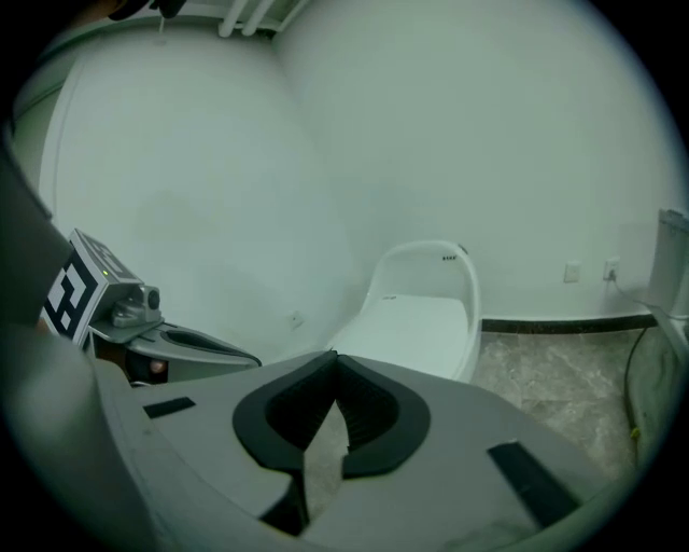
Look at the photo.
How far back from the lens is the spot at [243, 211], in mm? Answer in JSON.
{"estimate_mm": 615}
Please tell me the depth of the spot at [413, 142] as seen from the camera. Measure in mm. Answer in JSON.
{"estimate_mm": 555}
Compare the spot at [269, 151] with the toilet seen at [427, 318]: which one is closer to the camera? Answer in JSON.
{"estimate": "toilet seen at [427, 318]"}
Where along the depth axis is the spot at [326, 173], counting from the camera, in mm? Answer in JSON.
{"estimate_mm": 929}
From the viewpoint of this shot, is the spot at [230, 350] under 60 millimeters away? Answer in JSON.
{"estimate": false}
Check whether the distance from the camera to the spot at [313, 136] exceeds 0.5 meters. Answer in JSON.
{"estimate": true}
